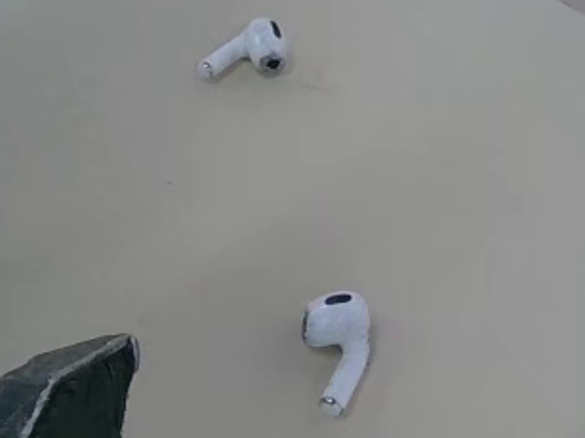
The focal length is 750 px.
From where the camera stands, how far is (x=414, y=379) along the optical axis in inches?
6.45

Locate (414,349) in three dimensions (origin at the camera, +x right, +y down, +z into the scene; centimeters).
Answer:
(2.8, 3.0, 17.0)

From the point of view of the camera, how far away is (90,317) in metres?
0.164

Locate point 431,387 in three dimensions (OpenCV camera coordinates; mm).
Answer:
(31, 38, 163)

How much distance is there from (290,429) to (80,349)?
0.068 meters

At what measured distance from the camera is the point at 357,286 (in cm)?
18.0

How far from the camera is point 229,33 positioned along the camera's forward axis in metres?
0.241

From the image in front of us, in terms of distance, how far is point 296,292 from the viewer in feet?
0.578

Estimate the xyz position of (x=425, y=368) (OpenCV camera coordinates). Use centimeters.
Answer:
(3.0, 3.4, 16.6)

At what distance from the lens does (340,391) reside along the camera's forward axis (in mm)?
159

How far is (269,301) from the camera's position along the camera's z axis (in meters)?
0.173

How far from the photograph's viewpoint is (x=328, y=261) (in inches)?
7.24

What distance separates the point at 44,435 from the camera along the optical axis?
0.233 feet
